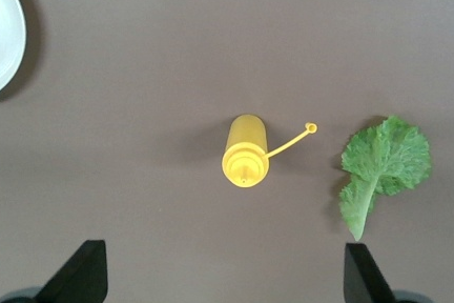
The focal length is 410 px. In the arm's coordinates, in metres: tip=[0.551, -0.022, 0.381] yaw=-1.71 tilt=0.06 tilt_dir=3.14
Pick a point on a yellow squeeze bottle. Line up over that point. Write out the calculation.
Yellow squeeze bottle: at (247, 156)
Spot straight below the gripper: (242, 99)
Gap right in the image ≈ 0.007 m
Gap up in the image ≈ -0.032 m
Image right, in the arm's axes = (cos(yaw), sin(yaw)) = (cos(-1.71), sin(-1.71)) = (-0.139, -0.990)
Image up, in the arm's axes = (-sin(yaw), cos(yaw)) = (0.990, -0.139)
Move = gap right × image right + gap up × image up = 0.007 × (-0.139, -0.990) + (-0.032) × (0.990, -0.139) = (-0.033, -0.002) m
Target = tip + move = (0.551, -0.022) + (-0.033, -0.002) = (0.518, -0.024) m
Distance to move = √((-0.033)² + (-0.002)²) = 0.033 m
Lined up already (within 0.02 m)? 0.033 ≥ 0.02, so no
